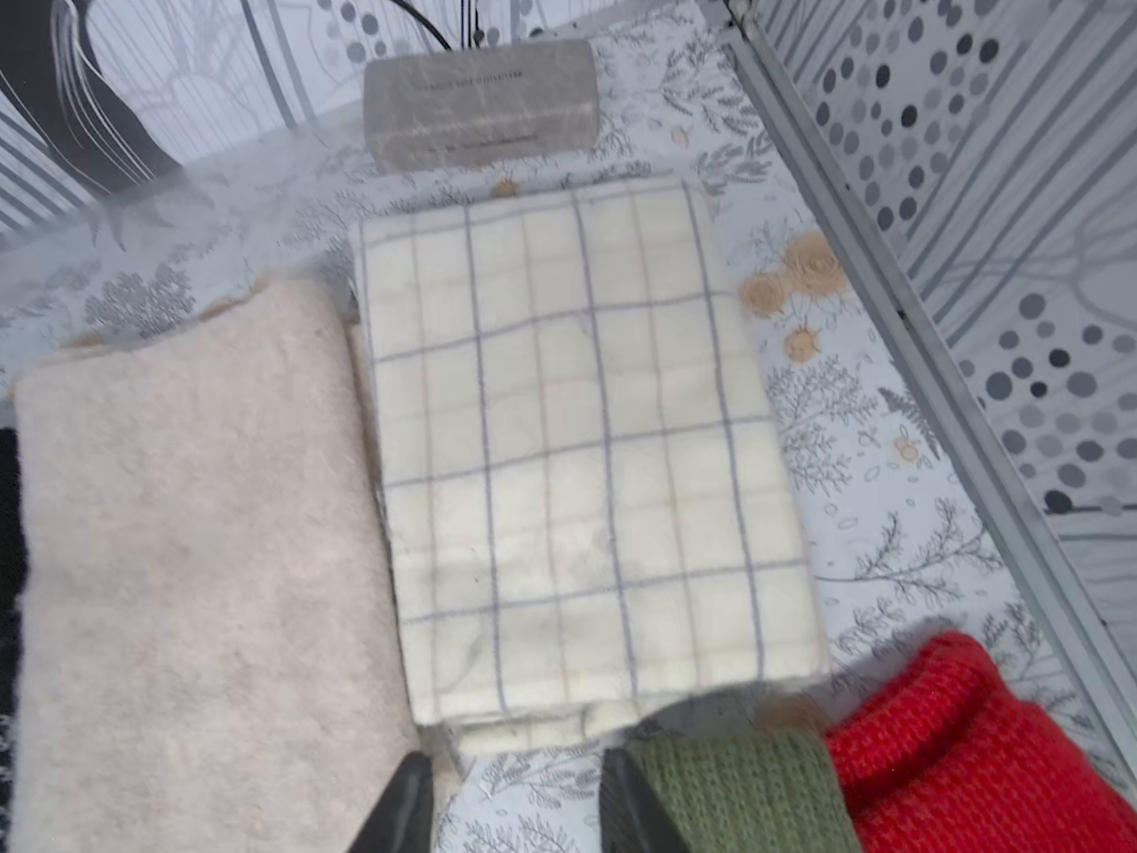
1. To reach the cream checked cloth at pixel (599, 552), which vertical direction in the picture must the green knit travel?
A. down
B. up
B.
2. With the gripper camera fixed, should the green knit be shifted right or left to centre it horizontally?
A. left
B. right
A.
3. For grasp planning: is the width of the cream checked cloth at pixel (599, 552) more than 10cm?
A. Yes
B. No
A.
